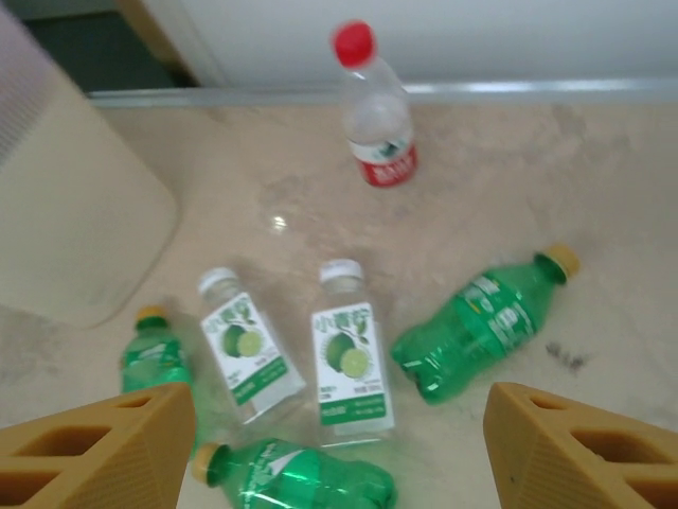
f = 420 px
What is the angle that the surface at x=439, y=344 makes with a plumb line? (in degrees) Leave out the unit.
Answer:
76
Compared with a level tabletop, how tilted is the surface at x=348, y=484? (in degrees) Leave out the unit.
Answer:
18
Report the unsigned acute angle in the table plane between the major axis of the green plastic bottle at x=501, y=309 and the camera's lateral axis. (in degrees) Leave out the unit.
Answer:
31
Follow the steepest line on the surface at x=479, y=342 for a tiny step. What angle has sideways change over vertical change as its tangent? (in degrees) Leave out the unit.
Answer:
53
